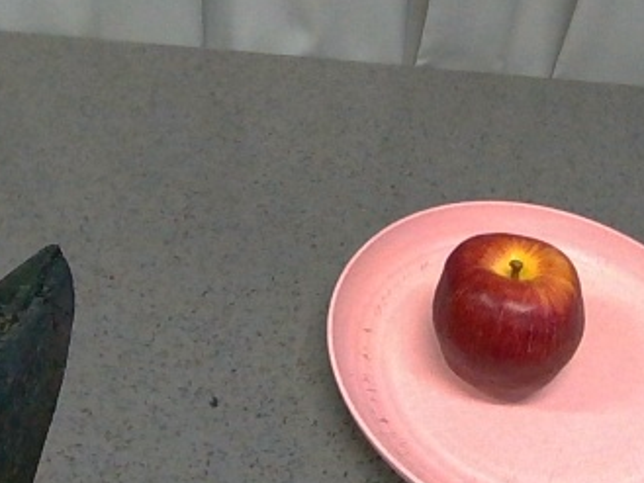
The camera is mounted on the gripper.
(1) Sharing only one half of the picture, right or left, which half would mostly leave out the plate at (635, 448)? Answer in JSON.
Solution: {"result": "left"}
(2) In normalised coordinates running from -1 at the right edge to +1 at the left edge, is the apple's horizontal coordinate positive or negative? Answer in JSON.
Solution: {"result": "negative"}
